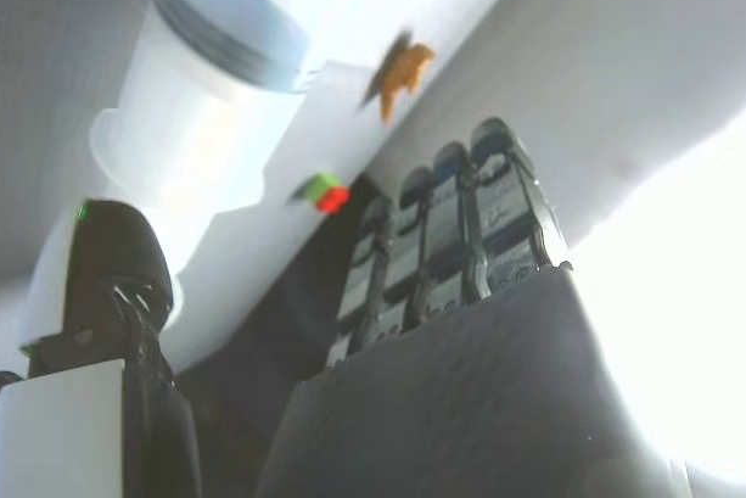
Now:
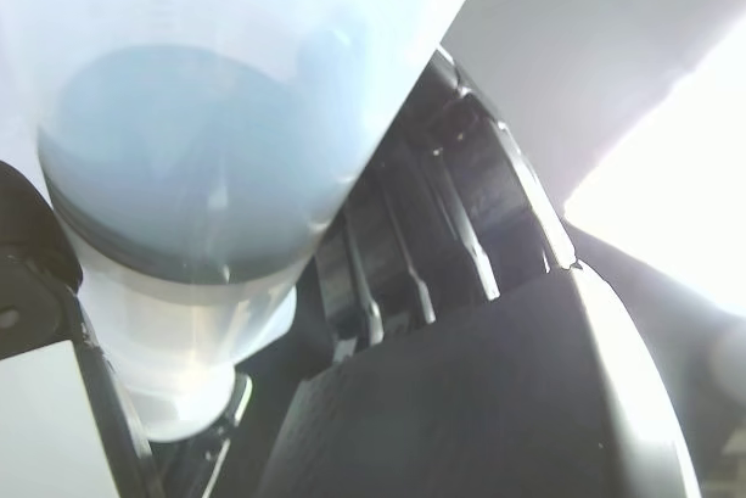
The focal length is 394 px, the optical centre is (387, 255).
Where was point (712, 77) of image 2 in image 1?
[627, 234]
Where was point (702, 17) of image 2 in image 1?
[619, 193]
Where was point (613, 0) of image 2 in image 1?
[560, 172]
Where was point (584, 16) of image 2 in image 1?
[540, 179]
